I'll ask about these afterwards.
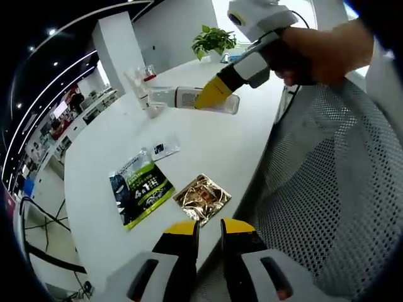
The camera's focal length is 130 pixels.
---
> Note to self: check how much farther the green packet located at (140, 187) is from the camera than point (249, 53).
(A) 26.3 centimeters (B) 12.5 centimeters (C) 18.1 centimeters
B
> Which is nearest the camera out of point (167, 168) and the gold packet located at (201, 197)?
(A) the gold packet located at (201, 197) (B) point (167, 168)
A
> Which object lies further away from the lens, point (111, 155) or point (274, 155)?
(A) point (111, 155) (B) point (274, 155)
A
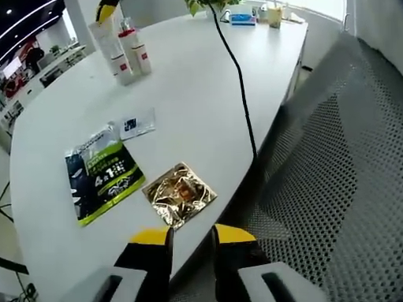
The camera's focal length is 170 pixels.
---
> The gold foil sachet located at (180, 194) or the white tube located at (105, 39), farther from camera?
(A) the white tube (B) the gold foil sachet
A
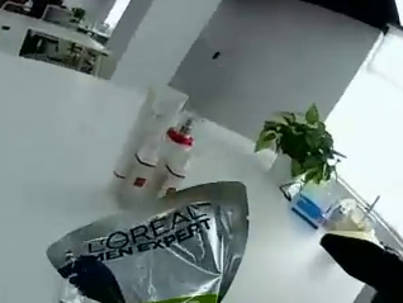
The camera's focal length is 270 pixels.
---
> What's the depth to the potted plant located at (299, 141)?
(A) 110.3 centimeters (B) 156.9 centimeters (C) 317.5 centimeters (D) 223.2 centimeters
A
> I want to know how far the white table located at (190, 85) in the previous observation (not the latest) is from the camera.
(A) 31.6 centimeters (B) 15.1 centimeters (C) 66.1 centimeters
A
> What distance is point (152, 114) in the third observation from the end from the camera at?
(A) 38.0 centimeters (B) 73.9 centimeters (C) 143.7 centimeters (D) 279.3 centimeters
A
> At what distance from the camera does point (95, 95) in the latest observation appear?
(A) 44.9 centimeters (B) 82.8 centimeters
B
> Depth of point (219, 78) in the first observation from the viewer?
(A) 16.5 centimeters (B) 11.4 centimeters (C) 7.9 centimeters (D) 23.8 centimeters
B
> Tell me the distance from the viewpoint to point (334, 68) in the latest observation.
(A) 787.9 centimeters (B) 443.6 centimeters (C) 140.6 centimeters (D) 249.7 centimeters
D
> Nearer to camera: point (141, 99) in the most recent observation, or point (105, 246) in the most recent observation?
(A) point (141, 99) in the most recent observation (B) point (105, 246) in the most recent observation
B
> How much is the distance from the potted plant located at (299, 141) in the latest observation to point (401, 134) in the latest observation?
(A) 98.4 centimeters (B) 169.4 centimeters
B
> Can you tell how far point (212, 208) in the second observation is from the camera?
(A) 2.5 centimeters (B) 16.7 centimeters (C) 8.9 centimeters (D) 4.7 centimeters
B
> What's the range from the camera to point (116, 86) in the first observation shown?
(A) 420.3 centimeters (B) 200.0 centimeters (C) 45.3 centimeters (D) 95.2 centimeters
B
